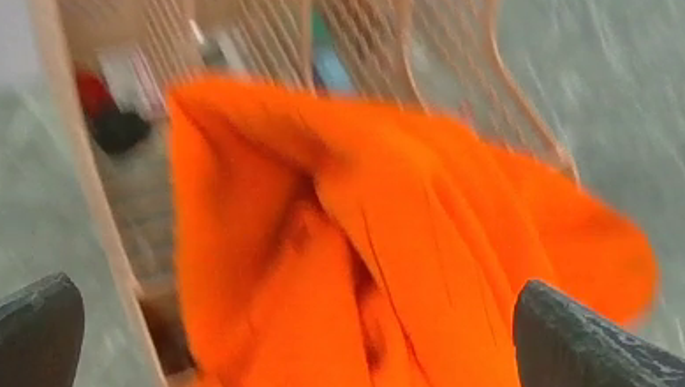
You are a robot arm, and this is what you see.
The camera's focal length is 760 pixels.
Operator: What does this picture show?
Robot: A blurry view from a gripper shows a bright orange cloth draped over a tan slatted rack or basket with a few small items in it, above a greyish-green floor.
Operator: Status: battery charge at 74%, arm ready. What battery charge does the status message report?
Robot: 74%
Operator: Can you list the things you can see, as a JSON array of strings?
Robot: ["orange cloth", "slatted rack or basket", "red and black item", "floor", "two dark gripper fingers"]
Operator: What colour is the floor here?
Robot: Greyish green
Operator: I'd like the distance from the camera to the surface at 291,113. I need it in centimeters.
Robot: 39.1 centimeters
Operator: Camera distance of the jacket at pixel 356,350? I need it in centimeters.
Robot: 36.1 centimeters
